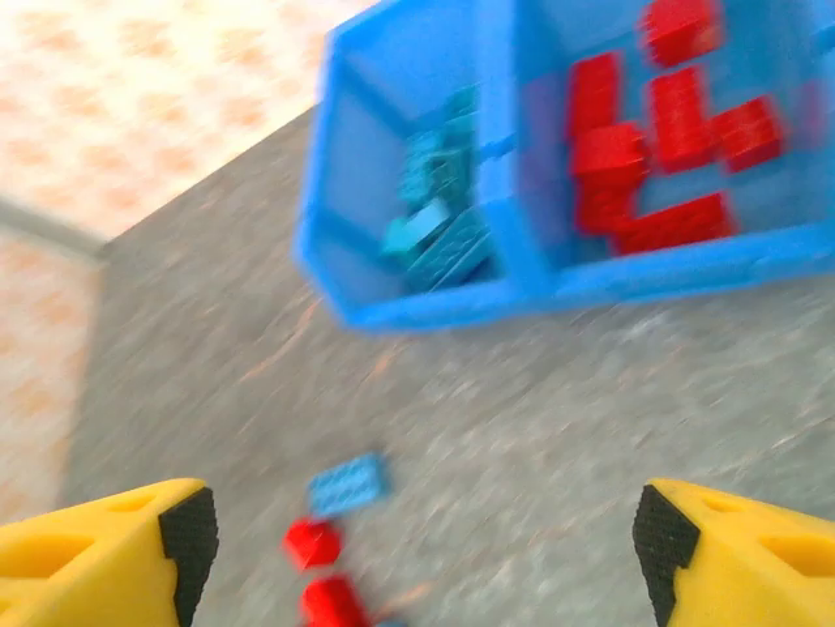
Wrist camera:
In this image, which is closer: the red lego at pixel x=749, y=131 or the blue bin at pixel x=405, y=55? the red lego
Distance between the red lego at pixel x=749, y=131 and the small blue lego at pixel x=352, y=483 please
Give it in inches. 13.7 in
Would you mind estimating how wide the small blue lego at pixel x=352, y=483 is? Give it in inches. 1.3 in
